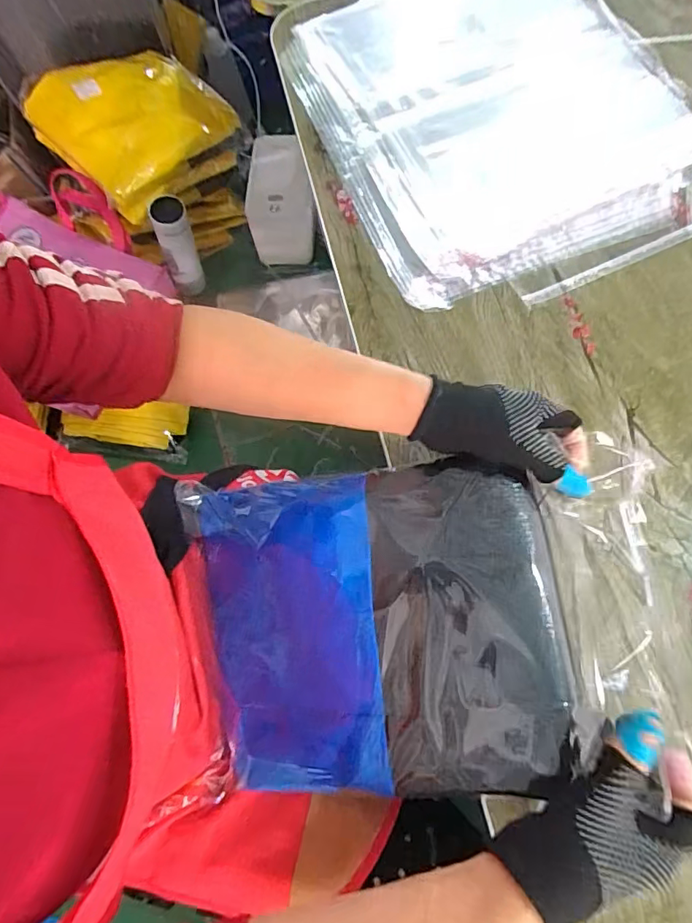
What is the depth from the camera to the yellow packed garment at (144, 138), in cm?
85.3
